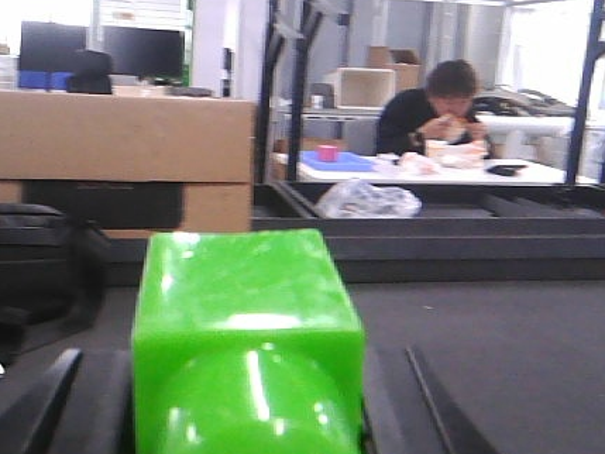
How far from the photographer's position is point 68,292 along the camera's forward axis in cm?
87.0

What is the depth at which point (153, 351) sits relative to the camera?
0.303 ft

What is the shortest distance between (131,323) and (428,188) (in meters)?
1.428

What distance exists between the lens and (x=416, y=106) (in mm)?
2693

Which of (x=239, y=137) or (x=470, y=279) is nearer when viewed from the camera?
(x=239, y=137)

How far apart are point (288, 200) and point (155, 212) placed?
81.2cm

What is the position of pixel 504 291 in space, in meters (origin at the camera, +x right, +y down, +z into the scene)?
(0.314, 0.100, 1.139)

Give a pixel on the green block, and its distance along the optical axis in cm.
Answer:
(244,312), 9.6 cm

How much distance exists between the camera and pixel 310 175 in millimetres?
2249

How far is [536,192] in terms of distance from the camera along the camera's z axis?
2183mm

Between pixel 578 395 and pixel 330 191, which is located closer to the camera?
pixel 578 395

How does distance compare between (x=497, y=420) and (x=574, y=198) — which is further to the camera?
(x=574, y=198)

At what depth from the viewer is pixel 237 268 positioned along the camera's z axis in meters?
0.106

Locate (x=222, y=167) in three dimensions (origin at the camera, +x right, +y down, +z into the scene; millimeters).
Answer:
(-120, -90, 1031)

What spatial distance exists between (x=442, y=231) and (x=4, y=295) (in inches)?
33.91

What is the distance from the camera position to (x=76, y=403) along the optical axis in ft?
0.309

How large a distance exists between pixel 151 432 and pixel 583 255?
1226 millimetres

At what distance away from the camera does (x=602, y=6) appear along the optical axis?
2.133 metres
